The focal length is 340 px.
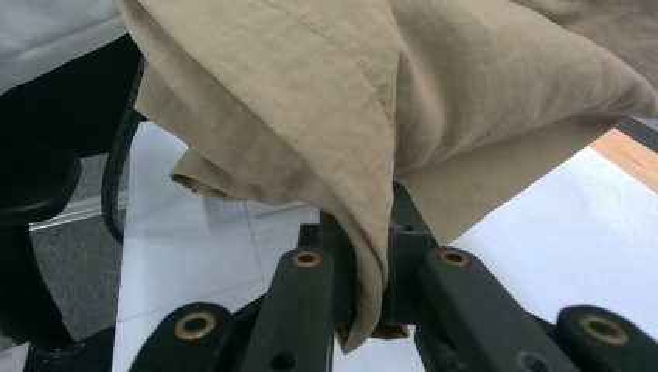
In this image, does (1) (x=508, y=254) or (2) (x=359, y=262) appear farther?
(1) (x=508, y=254)

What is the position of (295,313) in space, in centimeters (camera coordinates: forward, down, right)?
(5.6, 2.1, -0.5)

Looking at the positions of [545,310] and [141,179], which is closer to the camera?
[545,310]

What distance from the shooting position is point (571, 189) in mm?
340

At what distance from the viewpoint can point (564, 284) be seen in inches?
10.47

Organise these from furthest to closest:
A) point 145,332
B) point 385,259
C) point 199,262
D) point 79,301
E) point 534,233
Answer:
point 79,301, point 534,233, point 199,262, point 145,332, point 385,259

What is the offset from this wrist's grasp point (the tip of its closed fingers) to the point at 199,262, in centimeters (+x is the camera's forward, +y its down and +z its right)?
(16.2, 5.7, -11.4)

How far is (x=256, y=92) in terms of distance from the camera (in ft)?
0.249

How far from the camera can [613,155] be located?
0.413 m

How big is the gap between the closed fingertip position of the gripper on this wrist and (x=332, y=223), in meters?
0.028

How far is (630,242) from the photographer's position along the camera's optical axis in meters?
0.296

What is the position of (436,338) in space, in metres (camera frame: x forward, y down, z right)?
(0.070, 0.032, 0.022)

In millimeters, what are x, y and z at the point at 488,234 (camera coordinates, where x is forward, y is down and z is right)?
(299, 44, 142)

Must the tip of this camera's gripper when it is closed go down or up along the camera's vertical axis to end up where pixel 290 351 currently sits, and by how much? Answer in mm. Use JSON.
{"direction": "down", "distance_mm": 17}

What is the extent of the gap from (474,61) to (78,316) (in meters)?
1.150

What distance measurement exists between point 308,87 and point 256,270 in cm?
22.0

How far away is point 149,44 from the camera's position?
0.091 metres

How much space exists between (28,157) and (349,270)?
36.9 cm

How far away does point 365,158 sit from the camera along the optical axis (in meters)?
0.077

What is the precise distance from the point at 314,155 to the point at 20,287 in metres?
0.452

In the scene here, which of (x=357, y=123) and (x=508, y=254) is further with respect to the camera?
(x=508, y=254)

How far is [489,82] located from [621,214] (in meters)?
0.329

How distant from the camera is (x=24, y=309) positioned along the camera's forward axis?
0.371 meters

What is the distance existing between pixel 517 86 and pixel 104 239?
4.178ft

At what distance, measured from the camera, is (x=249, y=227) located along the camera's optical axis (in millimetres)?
300

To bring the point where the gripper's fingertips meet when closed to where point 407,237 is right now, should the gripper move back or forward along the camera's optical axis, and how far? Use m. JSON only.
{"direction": "back", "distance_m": 0.033}

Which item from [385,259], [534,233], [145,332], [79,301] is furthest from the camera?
[79,301]
